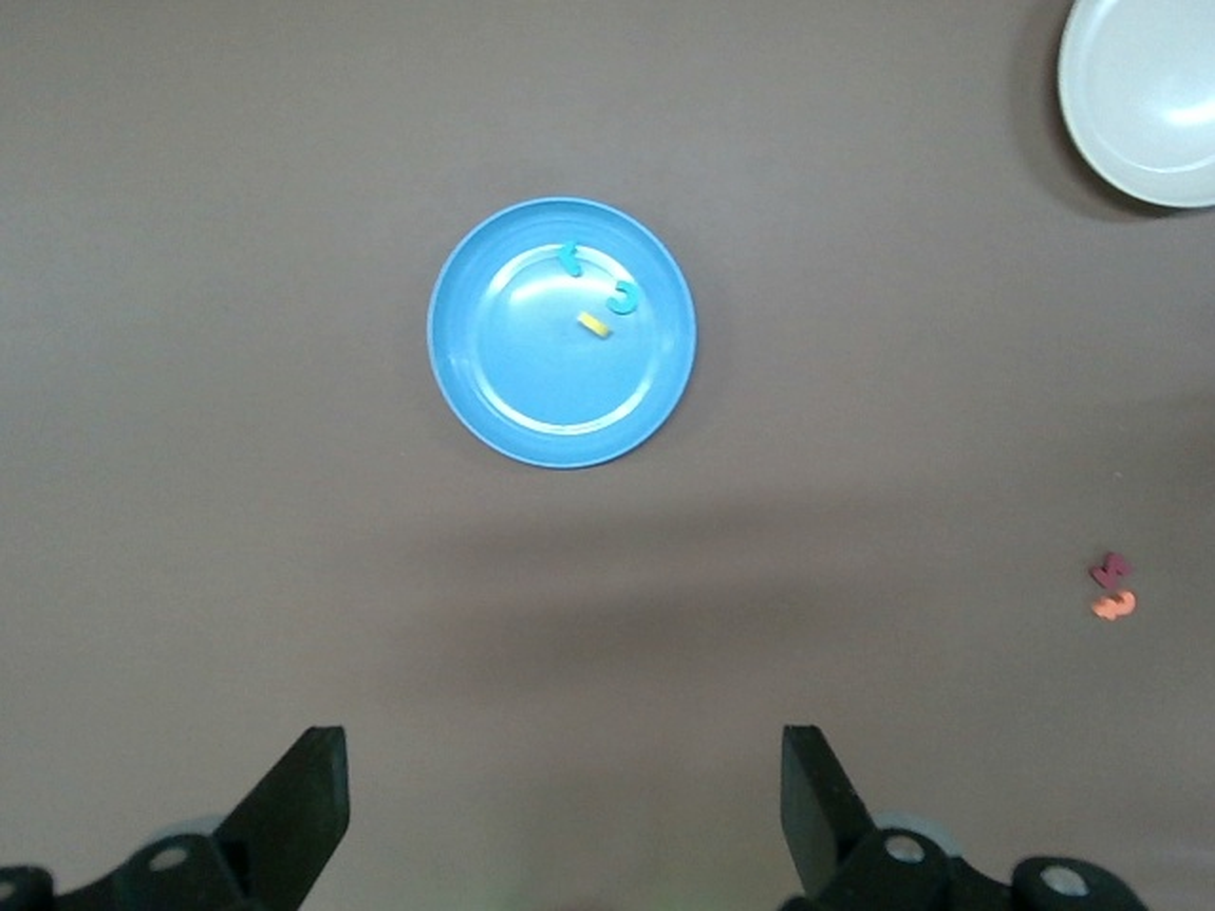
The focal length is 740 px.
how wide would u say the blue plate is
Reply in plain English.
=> Maybe 19.8 cm.
